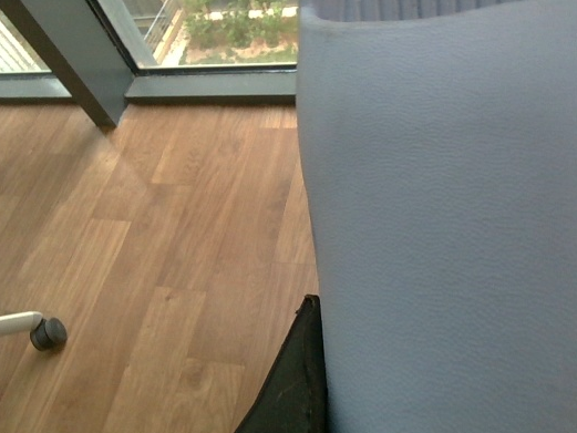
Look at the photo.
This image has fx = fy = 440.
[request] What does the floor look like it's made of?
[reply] Wood or wood-look planks.
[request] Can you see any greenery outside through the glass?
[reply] Yes, some green plants.
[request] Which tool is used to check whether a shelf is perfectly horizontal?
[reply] A spirit level.
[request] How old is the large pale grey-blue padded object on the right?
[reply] I can't tell its age from a photo.
[request] Please report the distance between the lens and the point at (373, 347). (in m) Answer in JSON.
[reply] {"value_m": 0.069}
